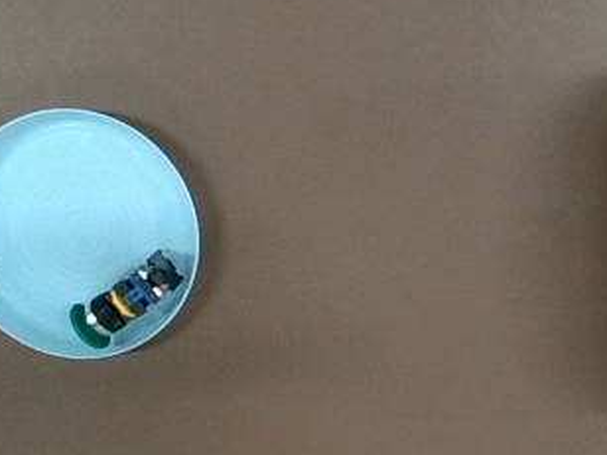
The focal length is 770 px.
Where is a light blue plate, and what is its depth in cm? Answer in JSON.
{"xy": [66, 199], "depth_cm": 56.3}
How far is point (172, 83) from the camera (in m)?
0.55
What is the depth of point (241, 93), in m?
0.55
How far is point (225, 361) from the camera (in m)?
0.58
